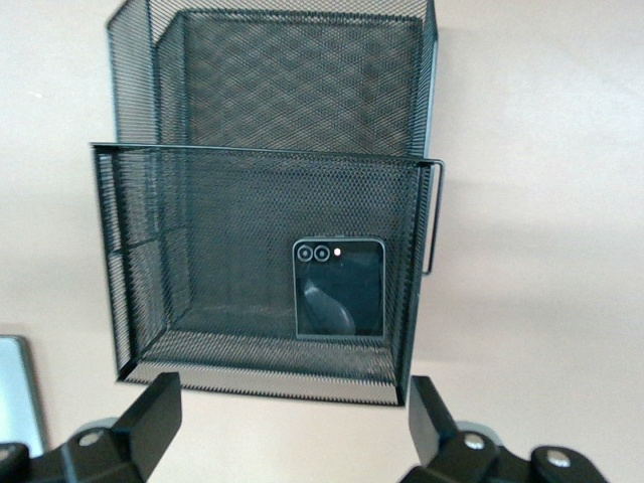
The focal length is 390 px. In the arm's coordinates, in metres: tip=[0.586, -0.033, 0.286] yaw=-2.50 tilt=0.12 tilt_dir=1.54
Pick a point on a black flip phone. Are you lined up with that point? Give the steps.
Black flip phone: pixel (338, 288)
Going straight down, the gripper lands at: (323, 280)
Offset right in the image ≈ 0.013 m
Offset up in the image ≈ -0.006 m
Image right, in the arm's axes = (cos(yaw), sin(yaw)) = (cos(-2.50), sin(-2.50)) = (-0.801, -0.598)
Image up, in the arm's axes = (-sin(yaw), cos(yaw)) = (0.598, -0.801)
Move = offset right * image right + offset up * image up = 0.013 * (-0.801, -0.598) + (-0.006) * (0.598, -0.801) = (-0.014, -0.003) m
Target = tip + move = (0.586, -0.033) + (-0.014, -0.003) = (0.572, -0.036) m
Length of the move = sqrt((-0.014)^2 + (-0.003)^2) = 0.014 m
Lined up (within 0.02 m)? 0.014 < 0.02, so yes
